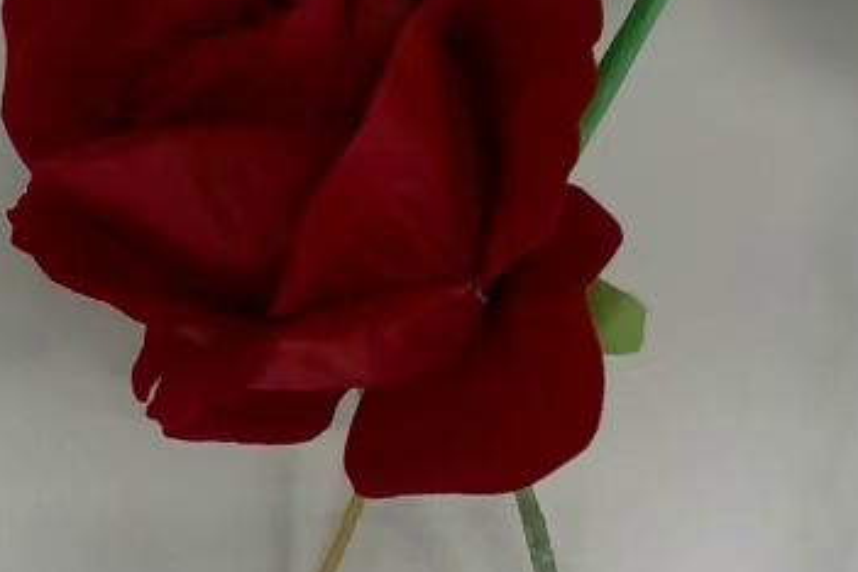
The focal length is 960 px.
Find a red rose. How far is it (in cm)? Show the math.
Location: (311, 135)
Edge pixels: (32, 173), (572, 160)
Apparent size = √((572 − 32)² + (173 − 160)²) = 540 px
Physical size ≈ 6.1 cm
Distance = focal length × physical size ÷ apparent size = 960 × 6.1 ÷ 540 = 10.8 cm
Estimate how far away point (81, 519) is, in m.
0.195
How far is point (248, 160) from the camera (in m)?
0.104
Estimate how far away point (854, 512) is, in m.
0.290
